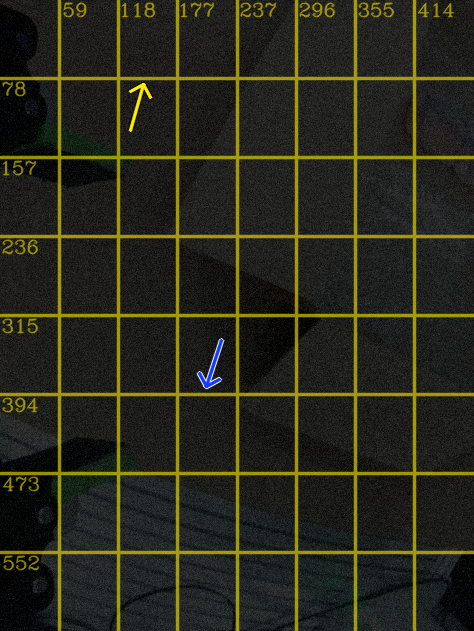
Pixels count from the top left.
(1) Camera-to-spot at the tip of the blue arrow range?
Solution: about 42.3 centimeters
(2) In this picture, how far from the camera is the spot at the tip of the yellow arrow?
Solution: about 37.1 centimeters
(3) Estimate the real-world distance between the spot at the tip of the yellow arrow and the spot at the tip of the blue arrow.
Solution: about 28.0 centimeters
